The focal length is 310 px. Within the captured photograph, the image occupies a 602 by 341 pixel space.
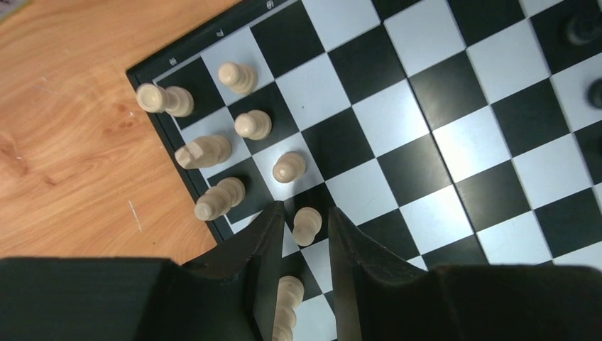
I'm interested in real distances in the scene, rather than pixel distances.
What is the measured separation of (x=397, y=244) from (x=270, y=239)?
0.103m

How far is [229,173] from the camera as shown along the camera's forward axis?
0.181 metres

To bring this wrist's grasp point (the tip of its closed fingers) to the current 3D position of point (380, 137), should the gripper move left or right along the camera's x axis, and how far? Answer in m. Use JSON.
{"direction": "right", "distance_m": 0.041}

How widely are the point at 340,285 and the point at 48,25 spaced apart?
24.0cm

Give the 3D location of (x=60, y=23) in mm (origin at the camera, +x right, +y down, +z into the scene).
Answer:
(-156, -95, 193)

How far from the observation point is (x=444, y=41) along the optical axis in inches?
6.17

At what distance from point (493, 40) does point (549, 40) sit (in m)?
0.026

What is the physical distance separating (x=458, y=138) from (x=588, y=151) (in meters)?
0.066

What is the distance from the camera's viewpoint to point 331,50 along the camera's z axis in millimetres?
163

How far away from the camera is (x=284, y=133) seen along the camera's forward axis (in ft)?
0.569

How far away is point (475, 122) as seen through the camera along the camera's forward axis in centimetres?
16.2

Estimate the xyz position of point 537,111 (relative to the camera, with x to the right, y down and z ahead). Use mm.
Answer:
(120, -32, 157)

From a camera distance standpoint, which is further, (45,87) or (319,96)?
(45,87)

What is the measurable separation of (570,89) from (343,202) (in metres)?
0.129

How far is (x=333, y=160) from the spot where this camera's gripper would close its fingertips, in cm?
3.9

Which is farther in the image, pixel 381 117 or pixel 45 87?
pixel 45 87

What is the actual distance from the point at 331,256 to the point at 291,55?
0.358 feet

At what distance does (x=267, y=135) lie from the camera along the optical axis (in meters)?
0.175

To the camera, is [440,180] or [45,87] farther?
[45,87]

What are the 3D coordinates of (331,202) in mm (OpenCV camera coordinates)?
(15, 16, 177)

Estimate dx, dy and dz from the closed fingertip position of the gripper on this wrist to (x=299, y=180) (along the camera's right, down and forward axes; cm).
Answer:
(-0.3, -1.4, 2.8)

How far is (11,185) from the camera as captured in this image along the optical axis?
21.6 centimetres

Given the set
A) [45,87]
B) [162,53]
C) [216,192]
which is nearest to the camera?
[216,192]

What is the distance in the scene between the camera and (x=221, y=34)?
0.552ft

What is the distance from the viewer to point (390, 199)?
173 millimetres

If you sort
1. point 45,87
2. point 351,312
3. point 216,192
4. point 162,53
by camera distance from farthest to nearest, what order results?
point 45,87
point 162,53
point 216,192
point 351,312

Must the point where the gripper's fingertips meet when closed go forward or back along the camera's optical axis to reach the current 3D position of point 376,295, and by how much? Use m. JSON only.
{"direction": "back", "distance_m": 0.102}
